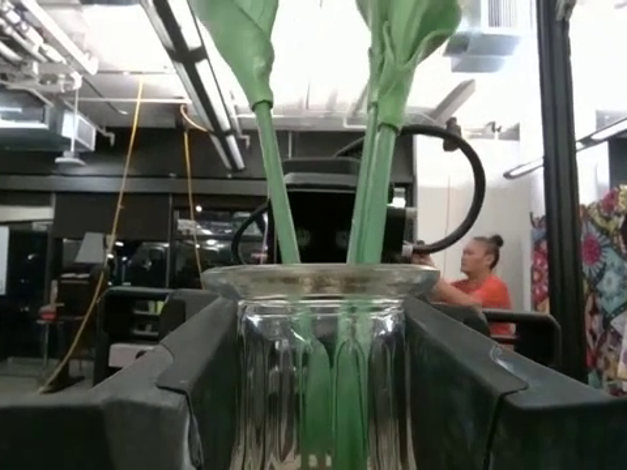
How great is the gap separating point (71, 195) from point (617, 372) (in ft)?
17.291

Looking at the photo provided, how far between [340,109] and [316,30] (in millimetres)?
1321

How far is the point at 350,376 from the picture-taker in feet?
0.277

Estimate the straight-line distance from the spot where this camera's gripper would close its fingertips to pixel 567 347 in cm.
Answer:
64.8

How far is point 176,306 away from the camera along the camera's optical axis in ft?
0.546

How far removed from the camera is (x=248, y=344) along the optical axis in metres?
0.087

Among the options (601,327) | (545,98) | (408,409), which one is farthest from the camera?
(601,327)

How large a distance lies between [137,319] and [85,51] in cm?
383.7

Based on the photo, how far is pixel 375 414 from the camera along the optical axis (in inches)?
3.35

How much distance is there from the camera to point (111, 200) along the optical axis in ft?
15.920

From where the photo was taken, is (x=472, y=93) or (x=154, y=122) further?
(x=154, y=122)

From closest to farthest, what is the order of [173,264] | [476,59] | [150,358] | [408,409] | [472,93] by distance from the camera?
1. [150,358]
2. [408,409]
3. [476,59]
4. [472,93]
5. [173,264]

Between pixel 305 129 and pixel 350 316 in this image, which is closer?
pixel 350 316

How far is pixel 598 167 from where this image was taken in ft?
12.513

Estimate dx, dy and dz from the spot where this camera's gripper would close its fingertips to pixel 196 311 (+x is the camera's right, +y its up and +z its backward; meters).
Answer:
(-0.045, -0.009, -0.046)

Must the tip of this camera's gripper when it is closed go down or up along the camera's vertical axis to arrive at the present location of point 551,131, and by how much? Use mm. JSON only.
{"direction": "up", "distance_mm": 182}

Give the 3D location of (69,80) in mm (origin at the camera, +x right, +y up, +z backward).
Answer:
(-1993, 1268, -3291)

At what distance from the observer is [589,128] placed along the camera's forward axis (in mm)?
3478

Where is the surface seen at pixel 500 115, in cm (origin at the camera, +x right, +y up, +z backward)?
(183.5, 117.7, -433.2)

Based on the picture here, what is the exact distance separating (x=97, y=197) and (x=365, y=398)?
543.0cm

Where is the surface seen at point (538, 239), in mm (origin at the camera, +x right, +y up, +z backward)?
(1699, -36, -3349)

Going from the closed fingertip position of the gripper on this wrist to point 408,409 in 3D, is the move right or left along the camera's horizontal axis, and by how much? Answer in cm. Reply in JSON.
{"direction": "right", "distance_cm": 1.9}

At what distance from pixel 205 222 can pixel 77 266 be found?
4.885 feet

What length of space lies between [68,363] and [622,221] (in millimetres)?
4651

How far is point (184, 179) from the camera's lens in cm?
501.3

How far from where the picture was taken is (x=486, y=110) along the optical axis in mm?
4455
